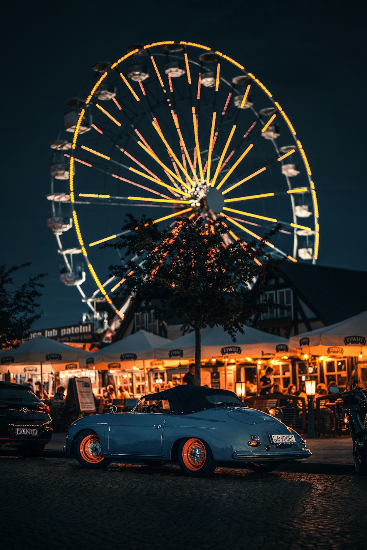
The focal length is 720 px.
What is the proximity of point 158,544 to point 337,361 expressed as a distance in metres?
26.3

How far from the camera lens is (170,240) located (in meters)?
18.5

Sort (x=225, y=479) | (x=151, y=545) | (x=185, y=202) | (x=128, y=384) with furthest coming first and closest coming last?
(x=128, y=384) → (x=185, y=202) → (x=225, y=479) → (x=151, y=545)

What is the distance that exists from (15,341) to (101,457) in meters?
18.3

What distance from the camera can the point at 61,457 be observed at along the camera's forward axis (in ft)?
45.9

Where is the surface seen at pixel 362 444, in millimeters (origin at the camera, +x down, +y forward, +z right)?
(2124, 9000, 2248)

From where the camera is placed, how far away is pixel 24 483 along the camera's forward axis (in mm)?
9344

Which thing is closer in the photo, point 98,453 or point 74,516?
point 74,516

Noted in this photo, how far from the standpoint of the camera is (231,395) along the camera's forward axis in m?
10.8

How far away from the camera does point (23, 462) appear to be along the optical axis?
41.5 feet

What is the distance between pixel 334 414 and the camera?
55.2 ft

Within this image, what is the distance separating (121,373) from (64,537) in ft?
121

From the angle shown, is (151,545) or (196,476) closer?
(151,545)

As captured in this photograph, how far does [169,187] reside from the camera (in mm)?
29453

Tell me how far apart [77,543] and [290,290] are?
29.1 m

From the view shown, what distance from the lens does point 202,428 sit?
378 inches

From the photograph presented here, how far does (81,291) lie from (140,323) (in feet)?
30.7

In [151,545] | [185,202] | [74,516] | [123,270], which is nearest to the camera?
[151,545]

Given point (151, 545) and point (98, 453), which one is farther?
point (98, 453)

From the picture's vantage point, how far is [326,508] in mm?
7004

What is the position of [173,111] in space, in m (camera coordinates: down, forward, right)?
(-6.83, 29.91, -0.42)

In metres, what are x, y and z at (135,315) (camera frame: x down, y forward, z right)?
(2.57, 45.03, -3.00)

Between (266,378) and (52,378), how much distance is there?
31.6 metres
